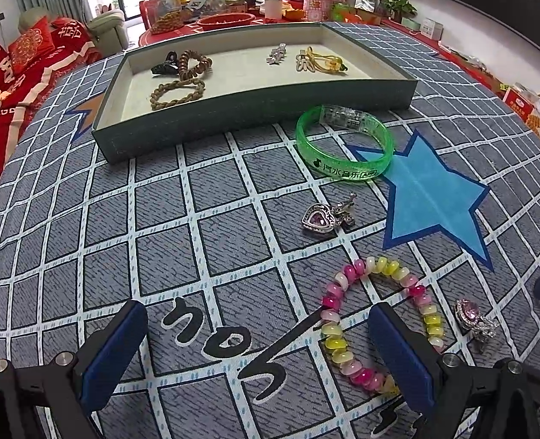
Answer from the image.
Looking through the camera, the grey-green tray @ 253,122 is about 19.7 centimeters away.
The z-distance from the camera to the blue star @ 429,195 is 16.4 centimeters.
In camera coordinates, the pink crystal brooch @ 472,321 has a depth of 10.6 centimeters.
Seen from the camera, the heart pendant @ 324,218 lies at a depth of 14.6 centimeters.
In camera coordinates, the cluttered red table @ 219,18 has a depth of 70.1 centimeters.
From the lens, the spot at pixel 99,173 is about 17.6 centimeters away.
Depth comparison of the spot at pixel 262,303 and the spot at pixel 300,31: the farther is the spot at pixel 300,31.
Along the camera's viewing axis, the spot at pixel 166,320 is 11.6 centimeters out.
